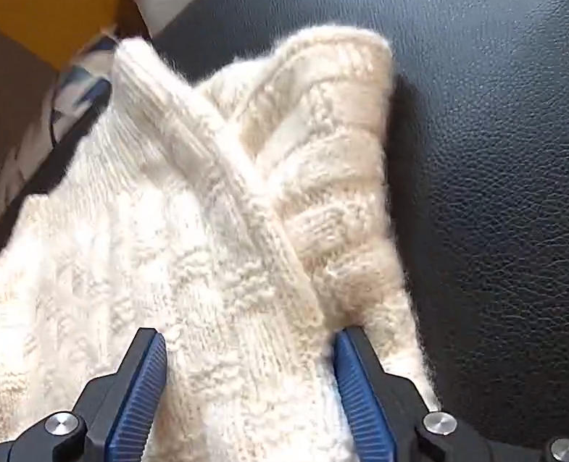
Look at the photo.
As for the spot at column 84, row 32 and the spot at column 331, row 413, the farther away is the spot at column 84, row 32.
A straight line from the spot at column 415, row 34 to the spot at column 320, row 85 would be 0.068 metres long.
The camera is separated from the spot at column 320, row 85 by 0.147 metres.
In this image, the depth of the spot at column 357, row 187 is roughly 0.135 metres.
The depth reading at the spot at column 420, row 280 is 0.147 metres.
